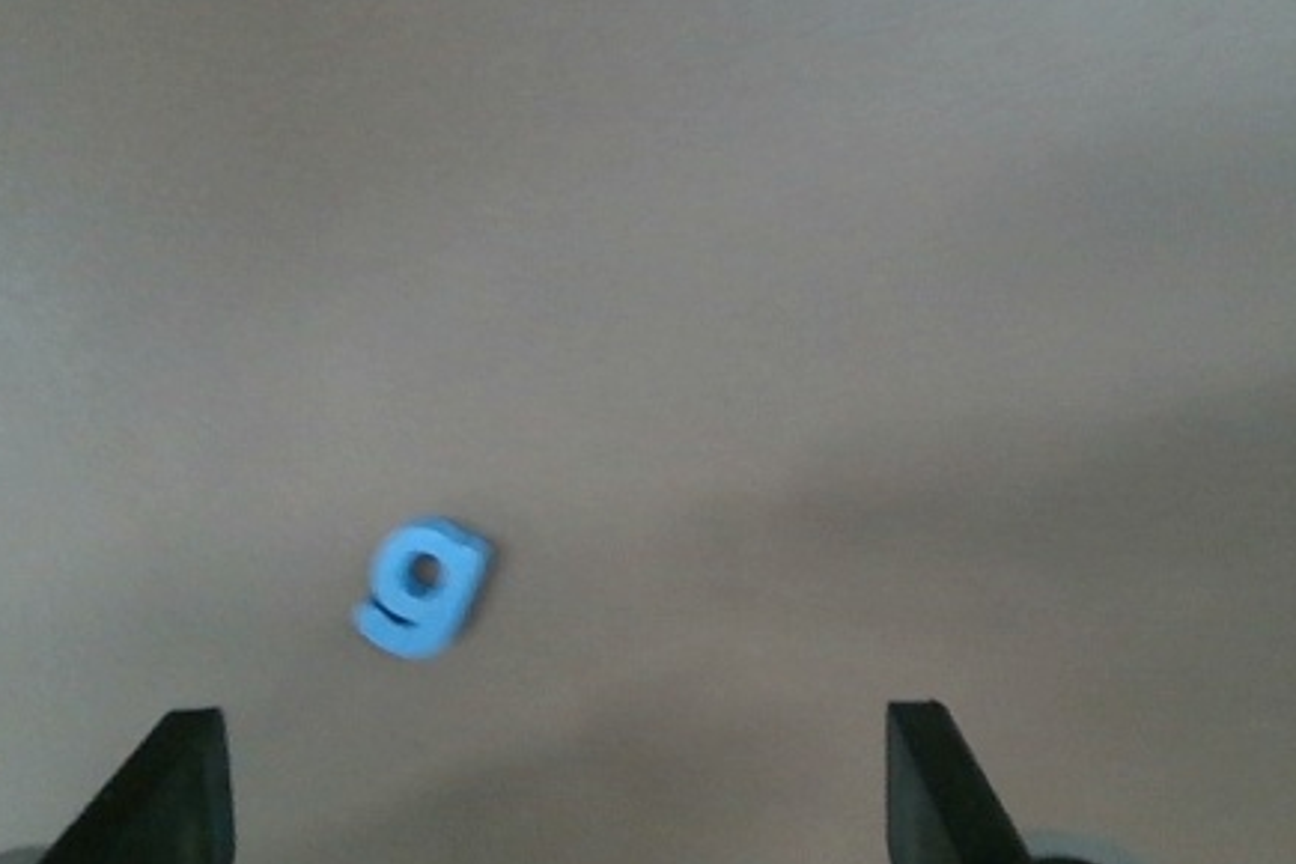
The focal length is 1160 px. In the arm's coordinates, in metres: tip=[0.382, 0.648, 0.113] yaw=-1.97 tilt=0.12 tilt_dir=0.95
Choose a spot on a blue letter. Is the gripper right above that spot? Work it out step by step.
Blue letter: at (427, 570)
Where the gripper would land: (641, 511)
Gap right in the image ~ -0.052 m
Gap up in the image ~ -0.013 m
Image right, in the arm's axes = (cos(yaw), sin(yaw)) = (cos(-1.97), sin(-1.97)) = (-0.389, -0.921)
Image up, in the arm's axes = (-sin(yaw), cos(yaw)) = (0.921, -0.389)
Move = gap right * image right + gap up * image up = -0.052 * (-0.389, -0.921) + (-0.013) * (0.921, -0.389) = (0.008, 0.053) m
New position = tip + move = (0.382, 0.648) + (0.008, 0.053) = (0.390, 0.701) m
Length of the move = sqrt(0.008**2 + 0.053**2) = 0.054 m
Lined up (within 0.02 m)? 0.054 >= 0.02, so no
